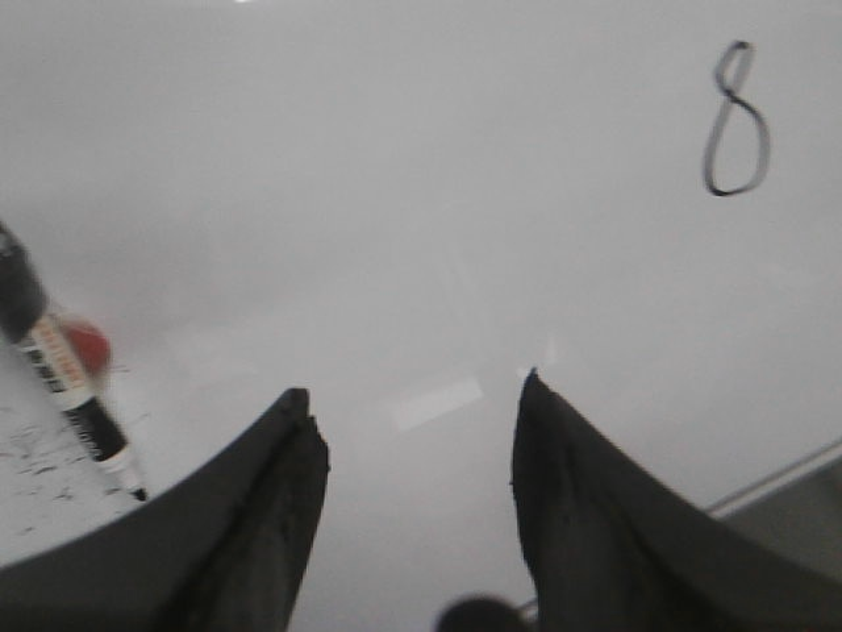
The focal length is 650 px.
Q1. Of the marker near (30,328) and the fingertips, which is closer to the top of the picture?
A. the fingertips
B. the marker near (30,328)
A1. B. the marker near (30,328)

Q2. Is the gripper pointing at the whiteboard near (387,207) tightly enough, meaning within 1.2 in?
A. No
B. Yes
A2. B. Yes

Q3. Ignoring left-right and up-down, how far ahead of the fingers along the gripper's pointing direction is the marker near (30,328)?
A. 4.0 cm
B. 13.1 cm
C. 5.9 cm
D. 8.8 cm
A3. B. 13.1 cm

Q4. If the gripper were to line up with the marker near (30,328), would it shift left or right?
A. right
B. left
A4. B. left

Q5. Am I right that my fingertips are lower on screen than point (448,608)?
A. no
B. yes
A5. A. no

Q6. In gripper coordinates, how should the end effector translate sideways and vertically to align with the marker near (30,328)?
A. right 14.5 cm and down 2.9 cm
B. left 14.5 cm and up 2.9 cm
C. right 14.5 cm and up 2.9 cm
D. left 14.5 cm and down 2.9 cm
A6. D. left 14.5 cm and down 2.9 cm

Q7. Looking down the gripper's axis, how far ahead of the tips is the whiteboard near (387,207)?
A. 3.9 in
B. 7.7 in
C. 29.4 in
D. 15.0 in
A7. B. 7.7 in

